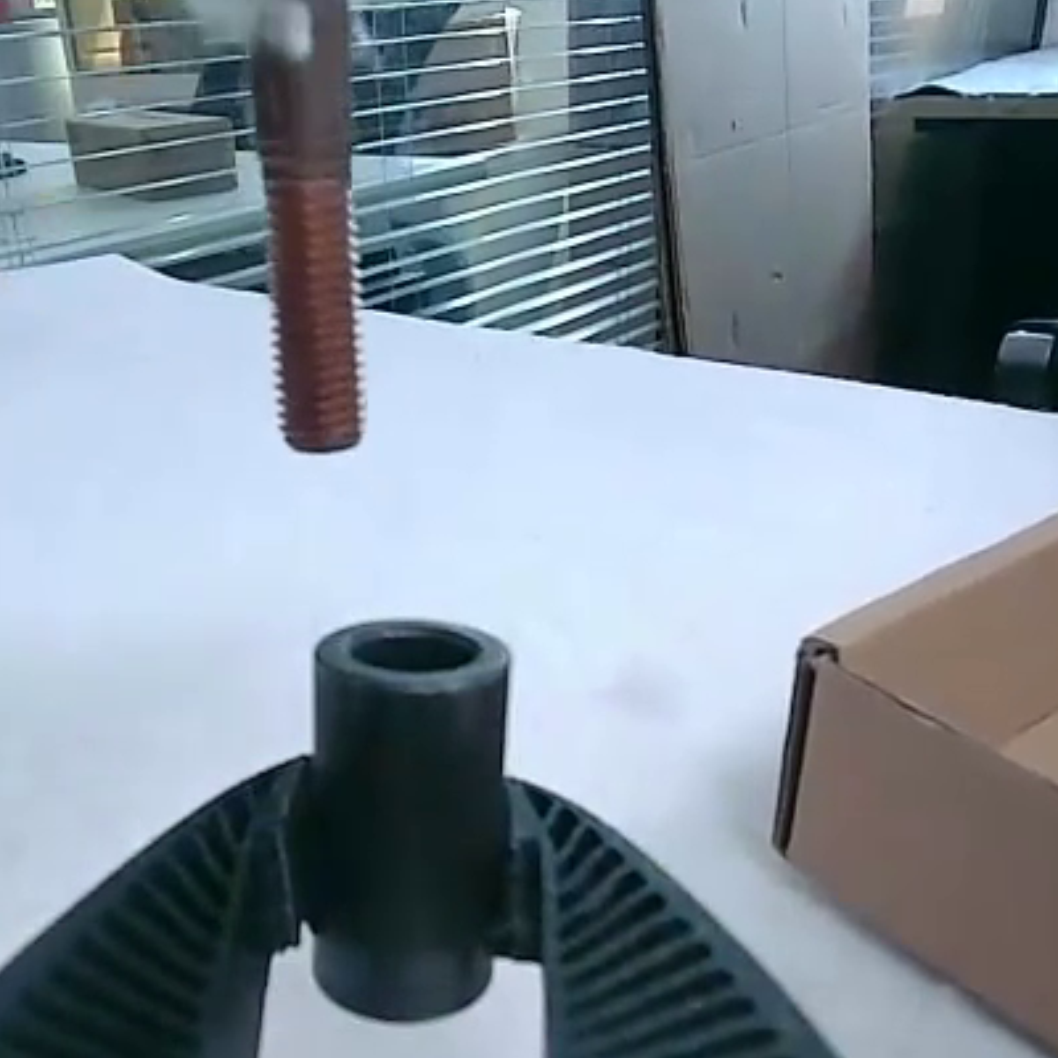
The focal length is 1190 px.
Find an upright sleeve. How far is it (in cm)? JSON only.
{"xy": [408, 768], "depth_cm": 11.5}
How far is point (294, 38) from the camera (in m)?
0.111
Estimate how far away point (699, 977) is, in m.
0.095
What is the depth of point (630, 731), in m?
0.244
